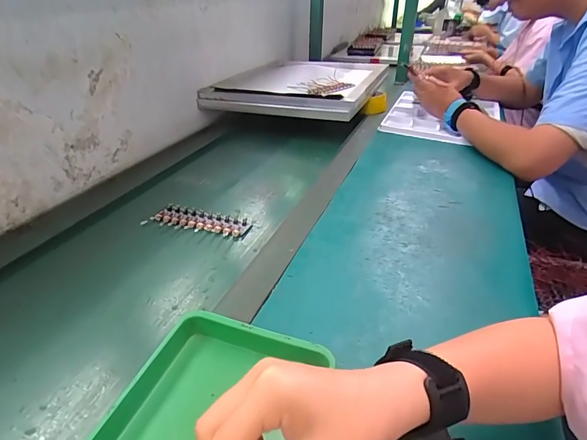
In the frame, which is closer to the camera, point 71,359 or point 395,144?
point 71,359

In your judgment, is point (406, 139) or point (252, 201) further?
point (406, 139)

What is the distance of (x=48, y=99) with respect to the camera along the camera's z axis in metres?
0.646

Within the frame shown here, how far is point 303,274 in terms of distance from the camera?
497mm

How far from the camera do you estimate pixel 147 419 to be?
0.322 metres

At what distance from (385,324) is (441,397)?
0.205 meters

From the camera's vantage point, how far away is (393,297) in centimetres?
46.9

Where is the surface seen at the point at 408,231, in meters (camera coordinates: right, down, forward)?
(0.178, 0.017, 0.590)

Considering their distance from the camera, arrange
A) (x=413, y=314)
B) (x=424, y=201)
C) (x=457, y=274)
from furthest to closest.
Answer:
(x=424, y=201), (x=457, y=274), (x=413, y=314)

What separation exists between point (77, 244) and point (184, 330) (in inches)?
10.96

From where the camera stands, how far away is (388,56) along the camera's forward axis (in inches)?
84.67

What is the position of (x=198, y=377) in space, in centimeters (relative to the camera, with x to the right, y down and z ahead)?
(-8.8, 14.6, 35.6)

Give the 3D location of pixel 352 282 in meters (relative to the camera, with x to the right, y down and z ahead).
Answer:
(0.075, 0.080, 0.490)

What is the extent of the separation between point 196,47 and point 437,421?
1037 mm

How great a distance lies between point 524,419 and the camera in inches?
11.40

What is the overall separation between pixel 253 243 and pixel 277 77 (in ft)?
2.612

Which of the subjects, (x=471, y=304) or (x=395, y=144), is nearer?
(x=471, y=304)

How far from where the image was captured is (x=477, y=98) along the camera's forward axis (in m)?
1.066

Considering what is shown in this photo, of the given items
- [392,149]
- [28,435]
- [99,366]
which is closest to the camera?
[28,435]

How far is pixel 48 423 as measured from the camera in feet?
1.108

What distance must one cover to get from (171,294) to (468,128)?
2.359 ft

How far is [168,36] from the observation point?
0.919 m

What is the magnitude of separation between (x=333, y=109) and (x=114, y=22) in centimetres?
48.4
